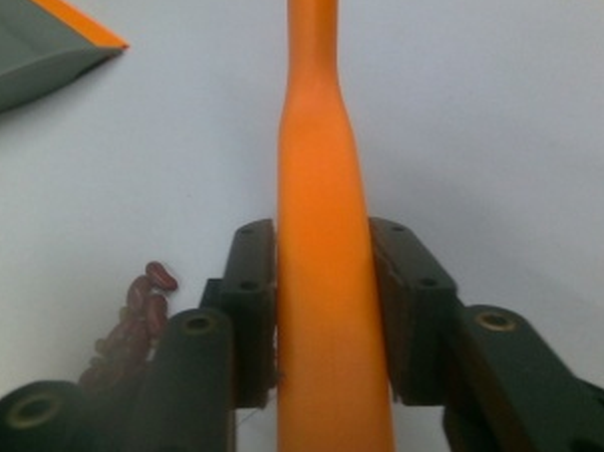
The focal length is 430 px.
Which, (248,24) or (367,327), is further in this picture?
(248,24)

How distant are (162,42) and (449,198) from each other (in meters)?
0.189

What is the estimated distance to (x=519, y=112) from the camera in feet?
0.660

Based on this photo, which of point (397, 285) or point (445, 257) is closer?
point (397, 285)

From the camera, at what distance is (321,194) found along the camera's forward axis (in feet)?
0.297

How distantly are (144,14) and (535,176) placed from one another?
0.802 ft

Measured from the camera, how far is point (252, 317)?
0.244 ft

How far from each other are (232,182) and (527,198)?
0.407ft

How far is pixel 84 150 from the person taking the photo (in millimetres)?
216

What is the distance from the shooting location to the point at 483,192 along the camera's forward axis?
18.2 cm

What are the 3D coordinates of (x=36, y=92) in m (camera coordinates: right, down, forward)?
(-0.149, -0.075, 0.235)

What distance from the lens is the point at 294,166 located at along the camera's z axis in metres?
0.093

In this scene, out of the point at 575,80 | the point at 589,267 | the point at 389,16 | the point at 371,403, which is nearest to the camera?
the point at 371,403

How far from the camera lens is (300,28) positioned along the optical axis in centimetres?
10.3

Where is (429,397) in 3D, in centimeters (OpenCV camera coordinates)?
(2.3, 3.1, 7.8)

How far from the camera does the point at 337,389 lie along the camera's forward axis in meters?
0.076

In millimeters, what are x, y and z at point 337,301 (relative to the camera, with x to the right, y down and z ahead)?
(7, 15, 83)

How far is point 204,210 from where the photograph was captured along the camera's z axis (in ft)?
0.623

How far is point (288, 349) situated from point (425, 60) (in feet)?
0.627

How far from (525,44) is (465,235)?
11.8 centimetres

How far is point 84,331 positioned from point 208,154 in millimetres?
95

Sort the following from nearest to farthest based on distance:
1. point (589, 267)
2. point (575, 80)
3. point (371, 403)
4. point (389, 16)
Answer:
point (371, 403) < point (589, 267) < point (575, 80) < point (389, 16)

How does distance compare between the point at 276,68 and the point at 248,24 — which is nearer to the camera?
the point at 276,68
